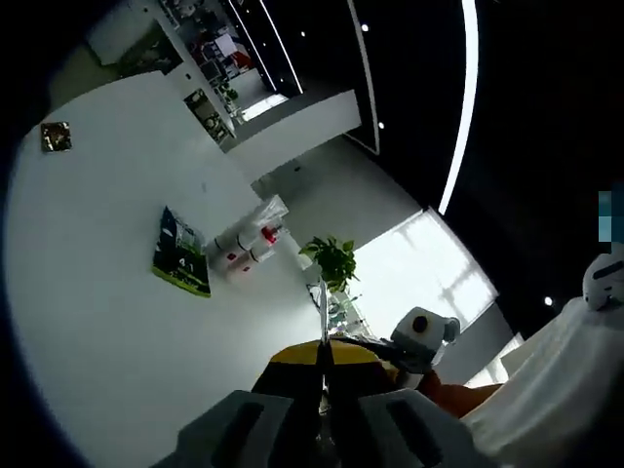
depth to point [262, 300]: 50.0 cm.
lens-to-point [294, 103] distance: 233.8 cm.
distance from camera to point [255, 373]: 28.5 cm.
